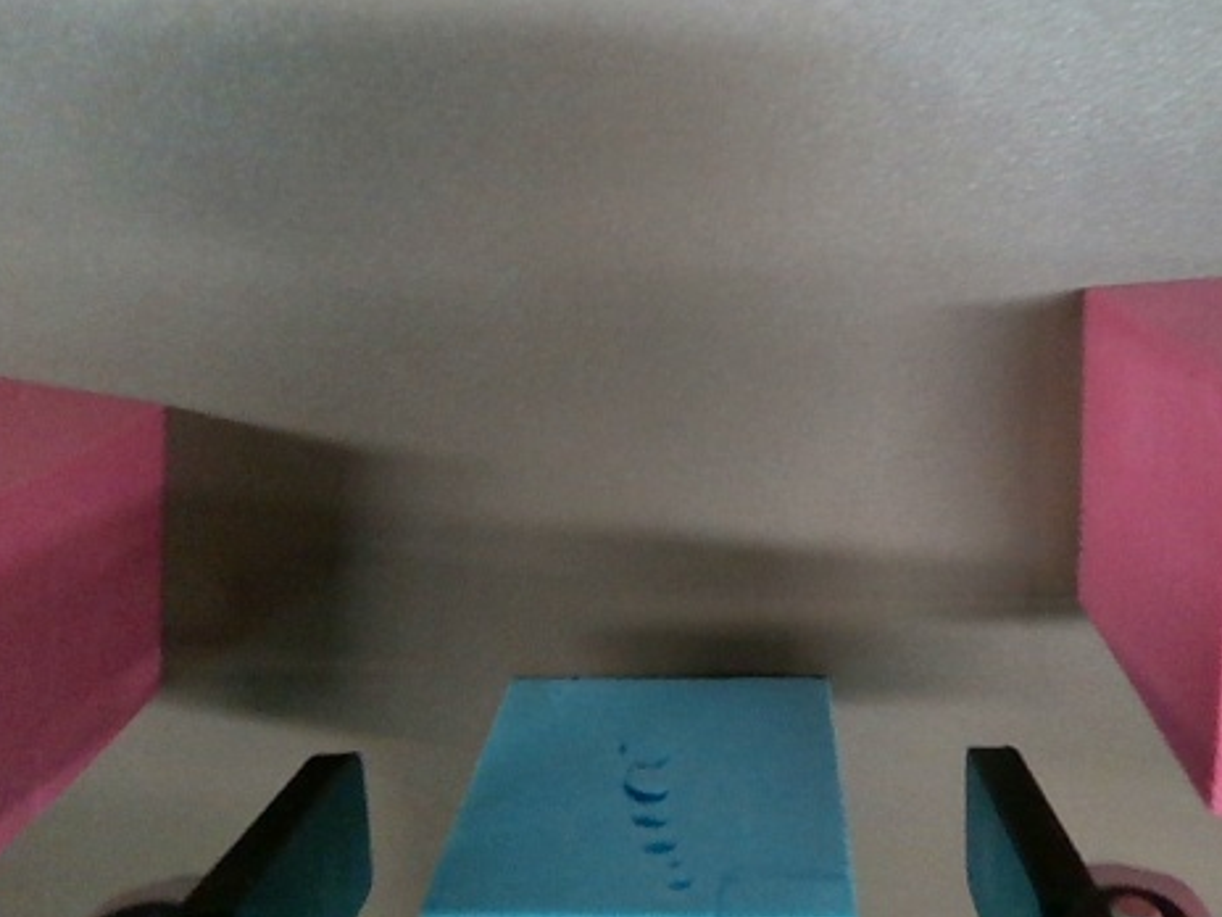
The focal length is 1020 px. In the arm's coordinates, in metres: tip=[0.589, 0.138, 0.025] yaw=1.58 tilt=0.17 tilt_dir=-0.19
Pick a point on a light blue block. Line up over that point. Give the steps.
Light blue block: at (643, 857)
Spot straight below the gripper: (673, 727)
Offset right in the picture ≈ -0.002 m
Offset up in the picture ≈ -0.005 m
Picture right, in the arm's axes = (cos(yaw), sin(yaw)) = (cos(1.58), sin(1.58)) = (-0.009, 1.000)
Picture up, in the arm's axes = (-sin(yaw), cos(yaw)) = (-1.000, -0.009)
Move = offset right × picture right + offset up × picture up = -0.002 × (-0.009, 1.000) + (-0.005) × (-1.000, -0.009) = (0.005, -0.002) m
New position = tip + move = (0.589, 0.138) + (0.005, -0.002) = (0.594, 0.136) m
Distance to move = √(0.005² + (-0.002)²) = 0.005 m
Lined up to begin with (within 0.02 m)? 0.005 < 0.02, so yes
